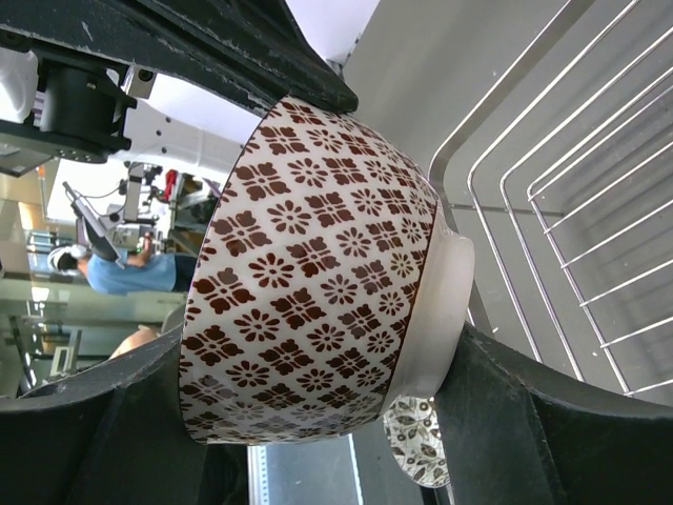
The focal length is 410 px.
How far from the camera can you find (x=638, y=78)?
0.933 feet

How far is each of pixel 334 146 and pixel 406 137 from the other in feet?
1.512

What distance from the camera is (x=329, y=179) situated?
9.4 cm

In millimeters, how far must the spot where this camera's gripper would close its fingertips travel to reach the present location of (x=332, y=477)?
526

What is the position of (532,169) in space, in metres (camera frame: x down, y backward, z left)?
(-0.074, -0.354, -0.169)

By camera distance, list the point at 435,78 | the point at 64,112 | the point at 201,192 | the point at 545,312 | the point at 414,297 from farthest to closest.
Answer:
the point at 201,192 → the point at 435,78 → the point at 64,112 → the point at 545,312 → the point at 414,297

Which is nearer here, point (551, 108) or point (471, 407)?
point (471, 407)

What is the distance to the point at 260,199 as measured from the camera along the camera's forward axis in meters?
0.088

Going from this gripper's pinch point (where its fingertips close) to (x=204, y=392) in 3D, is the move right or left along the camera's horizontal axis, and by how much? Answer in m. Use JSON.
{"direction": "left", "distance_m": 0.026}

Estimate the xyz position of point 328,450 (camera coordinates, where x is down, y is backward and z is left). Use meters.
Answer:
(0.288, -0.606, 0.011)

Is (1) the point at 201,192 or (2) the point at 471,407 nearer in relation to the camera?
(2) the point at 471,407

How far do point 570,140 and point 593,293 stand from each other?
0.122m

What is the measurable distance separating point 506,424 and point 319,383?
0.040 metres

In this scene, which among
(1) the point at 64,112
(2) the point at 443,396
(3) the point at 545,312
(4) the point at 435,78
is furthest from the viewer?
(4) the point at 435,78

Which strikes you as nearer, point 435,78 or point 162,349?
point 162,349

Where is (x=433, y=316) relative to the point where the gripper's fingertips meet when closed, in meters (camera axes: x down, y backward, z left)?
(-0.005, 0.046, -0.028)

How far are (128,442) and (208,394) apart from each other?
0.065 ft

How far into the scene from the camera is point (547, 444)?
0.209 ft

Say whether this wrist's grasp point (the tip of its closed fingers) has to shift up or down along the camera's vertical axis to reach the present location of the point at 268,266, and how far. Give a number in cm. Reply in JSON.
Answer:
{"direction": "up", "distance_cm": 1.8}

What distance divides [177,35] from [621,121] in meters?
0.311

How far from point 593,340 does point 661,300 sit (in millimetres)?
52

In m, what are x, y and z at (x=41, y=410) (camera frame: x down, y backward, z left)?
(0.021, -0.057, 0.041)

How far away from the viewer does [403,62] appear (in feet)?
1.842

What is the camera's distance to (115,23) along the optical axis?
10.0cm

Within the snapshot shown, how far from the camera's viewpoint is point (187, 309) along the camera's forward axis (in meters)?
0.085

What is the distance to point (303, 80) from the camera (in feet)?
0.351

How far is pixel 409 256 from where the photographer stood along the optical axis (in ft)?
0.317
